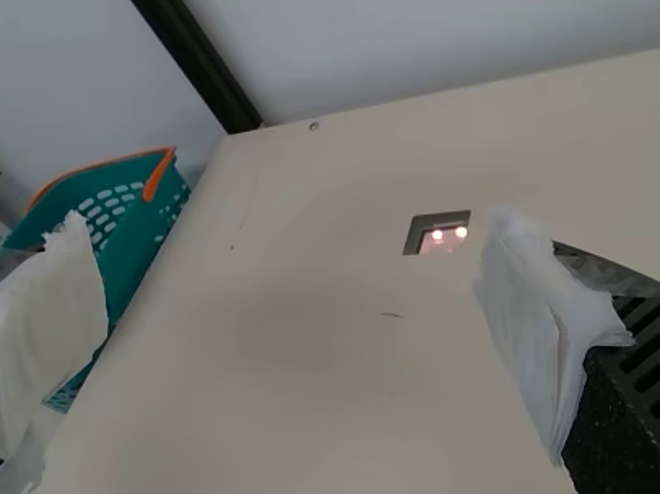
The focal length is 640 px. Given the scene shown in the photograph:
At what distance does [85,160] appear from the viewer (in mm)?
1215

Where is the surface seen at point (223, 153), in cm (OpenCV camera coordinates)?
(-15.2, -13.3, 91.8)

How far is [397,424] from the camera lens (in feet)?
1.67

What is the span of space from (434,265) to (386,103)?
11.44 inches

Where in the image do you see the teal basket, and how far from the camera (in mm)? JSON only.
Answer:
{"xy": [134, 220], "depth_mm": 806}

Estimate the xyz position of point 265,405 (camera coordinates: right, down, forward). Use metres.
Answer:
(-0.059, 0.146, 0.584)

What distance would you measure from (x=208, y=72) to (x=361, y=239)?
36.8 centimetres

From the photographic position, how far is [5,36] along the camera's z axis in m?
1.01

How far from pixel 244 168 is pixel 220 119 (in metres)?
0.11

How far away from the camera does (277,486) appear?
523mm

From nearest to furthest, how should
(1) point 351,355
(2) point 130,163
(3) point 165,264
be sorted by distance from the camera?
1. (1) point 351,355
2. (3) point 165,264
3. (2) point 130,163

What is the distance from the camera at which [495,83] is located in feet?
2.40

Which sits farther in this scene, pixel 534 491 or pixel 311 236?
pixel 311 236

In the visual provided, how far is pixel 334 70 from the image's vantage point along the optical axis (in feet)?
2.78

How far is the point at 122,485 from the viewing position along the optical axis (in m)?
0.60

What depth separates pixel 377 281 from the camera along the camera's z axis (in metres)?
0.62

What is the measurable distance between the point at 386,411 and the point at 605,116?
0.35m

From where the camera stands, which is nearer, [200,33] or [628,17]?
[628,17]
